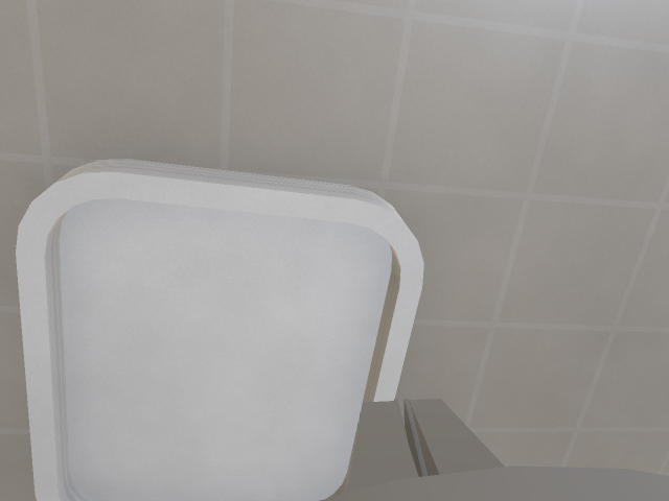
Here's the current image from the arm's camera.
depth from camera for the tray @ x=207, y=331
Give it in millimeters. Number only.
162
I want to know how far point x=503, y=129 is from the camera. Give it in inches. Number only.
6.0
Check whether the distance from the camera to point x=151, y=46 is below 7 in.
yes
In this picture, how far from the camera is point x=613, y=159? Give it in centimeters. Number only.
16.0
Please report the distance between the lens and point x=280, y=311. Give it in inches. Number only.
6.4
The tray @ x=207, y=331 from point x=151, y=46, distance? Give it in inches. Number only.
3.3
